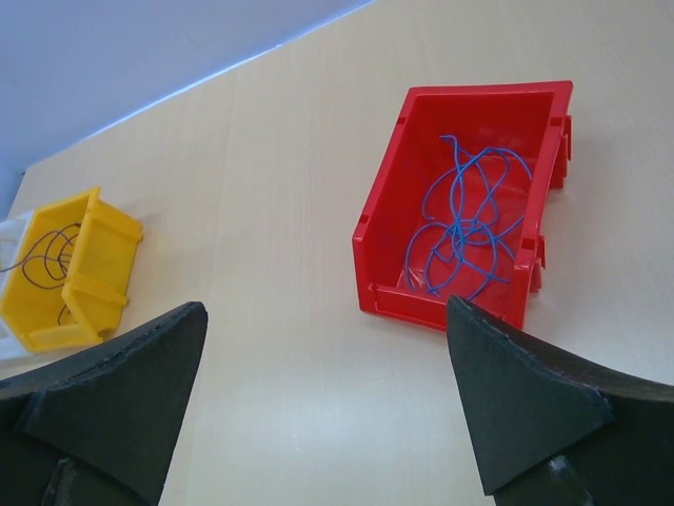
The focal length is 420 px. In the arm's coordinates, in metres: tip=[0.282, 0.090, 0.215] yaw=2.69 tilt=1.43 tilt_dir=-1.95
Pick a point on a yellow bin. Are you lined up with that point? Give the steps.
Yellow bin: at (90, 308)
Spot straight below the gripper: (452, 404)
Gap right in the image ≈ -0.359 m
Gap up in the image ≈ 0.122 m
Image right, in the arm's axes = (cos(yaw), sin(yaw)) = (cos(2.69), sin(2.69)) = (-0.900, 0.436)
Image up, in the arm's axes = (-sin(yaw), cos(yaw)) = (-0.436, -0.900)
Move = gap right × image right + gap up × image up = -0.359 × (-0.900, 0.436) + 0.122 × (-0.436, -0.900) = (0.270, -0.266) m
New position = tip + move = (0.282, 0.090) + (0.270, -0.266) = (0.552, -0.176) m
Length of the move = √(0.270² + (-0.266)²) = 0.379 m
Lined up (within 0.02 m)? 0.379 ≥ 0.02, so no
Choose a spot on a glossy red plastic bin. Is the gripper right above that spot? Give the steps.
Glossy red plastic bin: at (522, 118)
Spot straight below the gripper: (452, 404)
Gap right in the image ≈ 0.094 m
Gap up in the image ≈ 0.184 m
Image right, in the arm's axes = (cos(yaw), sin(yaw)) = (cos(2.69), sin(2.69)) = (-0.900, 0.436)
Image up, in the arm's axes = (-sin(yaw), cos(yaw)) = (-0.436, -0.900)
Move = gap right × image right + gap up × image up = 0.094 × (-0.900, 0.436) + 0.184 × (-0.436, -0.900) = (-0.165, -0.125) m
New position = tip + move = (0.282, 0.090) + (-0.165, -0.125) = (0.117, -0.035) m
Length of the move = √((-0.165)² + (-0.125)²) = 0.207 m
Lined up (within 0.02 m)? 0.207 ≥ 0.02, so no
